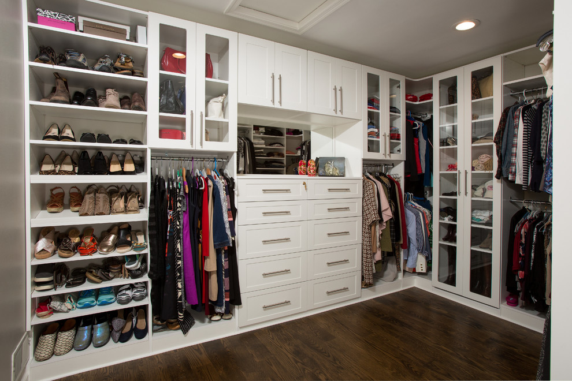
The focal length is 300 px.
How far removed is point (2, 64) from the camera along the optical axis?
1.56 m

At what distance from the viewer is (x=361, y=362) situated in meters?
2.07

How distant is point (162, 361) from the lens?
208 centimetres

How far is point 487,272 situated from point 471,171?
3.24 ft

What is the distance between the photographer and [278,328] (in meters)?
2.53

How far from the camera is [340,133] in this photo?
3338mm

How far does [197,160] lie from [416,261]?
259cm

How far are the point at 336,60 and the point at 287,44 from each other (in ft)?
1.63

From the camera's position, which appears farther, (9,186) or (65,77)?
(65,77)

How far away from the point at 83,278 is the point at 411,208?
3132mm

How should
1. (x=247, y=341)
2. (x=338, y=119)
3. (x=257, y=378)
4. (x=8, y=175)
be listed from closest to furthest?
1. (x=8, y=175)
2. (x=257, y=378)
3. (x=247, y=341)
4. (x=338, y=119)

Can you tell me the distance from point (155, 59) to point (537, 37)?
327 cm

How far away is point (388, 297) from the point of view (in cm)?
320

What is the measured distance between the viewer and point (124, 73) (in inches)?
82.9

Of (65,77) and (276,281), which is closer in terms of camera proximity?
(65,77)

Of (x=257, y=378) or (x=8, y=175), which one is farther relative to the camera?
(x=257, y=378)

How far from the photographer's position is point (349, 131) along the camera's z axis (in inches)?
126

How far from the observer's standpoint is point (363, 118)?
3092 mm

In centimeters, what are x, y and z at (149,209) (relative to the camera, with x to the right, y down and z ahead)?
(-93, 13, 205)

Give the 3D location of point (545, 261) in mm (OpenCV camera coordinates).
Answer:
(2052, 560, 2387)

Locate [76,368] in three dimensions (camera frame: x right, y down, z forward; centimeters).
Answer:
(-136, 115, 195)

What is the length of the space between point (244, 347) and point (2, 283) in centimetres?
151

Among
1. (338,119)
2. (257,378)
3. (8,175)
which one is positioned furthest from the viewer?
(338,119)
